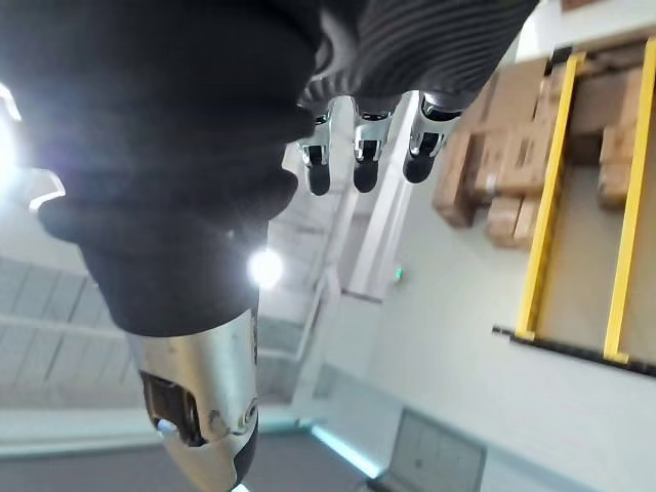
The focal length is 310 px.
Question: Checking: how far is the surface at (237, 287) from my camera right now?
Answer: 62 millimetres

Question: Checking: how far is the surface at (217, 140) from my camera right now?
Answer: 50 millimetres

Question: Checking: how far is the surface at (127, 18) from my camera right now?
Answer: 35 millimetres

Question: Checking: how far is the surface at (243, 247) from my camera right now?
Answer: 61 millimetres

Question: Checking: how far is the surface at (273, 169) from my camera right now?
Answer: 62 millimetres

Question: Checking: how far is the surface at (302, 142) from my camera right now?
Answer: 121 millimetres

